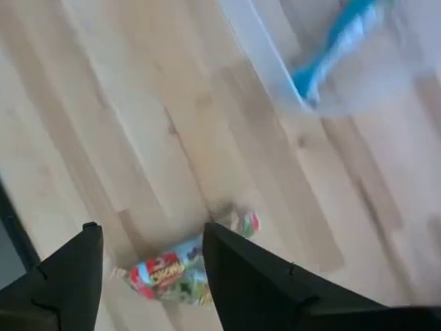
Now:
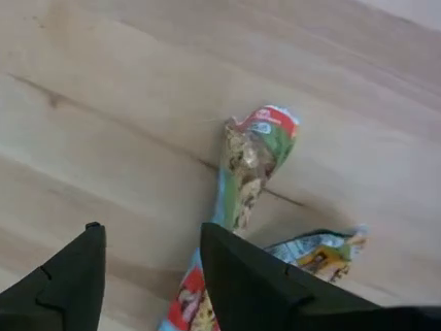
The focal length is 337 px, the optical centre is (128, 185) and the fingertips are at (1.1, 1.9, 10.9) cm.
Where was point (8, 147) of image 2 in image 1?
[131, 130]
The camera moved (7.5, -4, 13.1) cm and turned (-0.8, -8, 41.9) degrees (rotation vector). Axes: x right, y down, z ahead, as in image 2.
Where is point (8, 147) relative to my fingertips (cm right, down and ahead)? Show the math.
Same point in image 1: (131, 130)
Lens distortion: small
Corrected for the turn = (131, 130) rotated by (0.8, 8, -41.9) degrees = (135, 121)
Parallax in x = 135 - 8 = 127 px
Pixels from centre = 135 - 128 = 7 px
Depth = (focal length * move right - pixels from centre * move ahead) / parallax = (337 * 7.5 - 7 * 13.1) / 127 = (2527.5 - 91.7) / 127 = 2435.8 / 127 = 19.2 cm
Right of the camera = (x - centre x) * depth / focal length = (8 - 128) * 19.2 / 337 = -6.8 cm
Down from the camera = (y - centre y) * depth / focal length = (147 - 185) * 19.2 / 337 = -2.2 cm
From the fingertips = (right, down, depth) - fingertips = (-6.8, -2.2, 19.2) - (1.1, 1.9, 10.9) = (-7.9, -4.1, 8.3) cm
Would closing now pinch that exact spot? no
